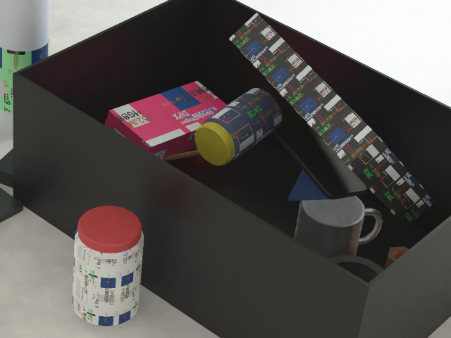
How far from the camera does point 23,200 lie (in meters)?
1.83

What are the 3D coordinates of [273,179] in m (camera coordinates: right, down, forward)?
(0.074, 0.016, 1.943)

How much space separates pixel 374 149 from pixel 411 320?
24.5 cm

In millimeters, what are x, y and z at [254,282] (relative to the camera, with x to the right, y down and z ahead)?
(37, 142, 1561)

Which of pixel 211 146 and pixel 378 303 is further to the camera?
pixel 211 146

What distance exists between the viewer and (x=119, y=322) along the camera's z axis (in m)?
1.65

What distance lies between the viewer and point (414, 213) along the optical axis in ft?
5.38

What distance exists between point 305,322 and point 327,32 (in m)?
0.92

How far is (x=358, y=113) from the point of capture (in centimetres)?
186.7

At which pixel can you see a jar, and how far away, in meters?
(107, 265), 1.580 meters

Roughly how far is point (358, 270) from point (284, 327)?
0.707ft

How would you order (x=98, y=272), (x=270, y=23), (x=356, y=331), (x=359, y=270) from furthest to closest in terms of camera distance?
(x=270, y=23) > (x=359, y=270) > (x=98, y=272) > (x=356, y=331)

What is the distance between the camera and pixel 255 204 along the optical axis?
6.191ft

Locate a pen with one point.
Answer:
(181,155)

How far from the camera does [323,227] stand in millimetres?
1716

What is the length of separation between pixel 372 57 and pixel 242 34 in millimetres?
643

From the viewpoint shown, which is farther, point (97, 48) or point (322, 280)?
point (97, 48)

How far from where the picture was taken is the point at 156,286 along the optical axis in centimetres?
170.1

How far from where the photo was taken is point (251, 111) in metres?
1.70
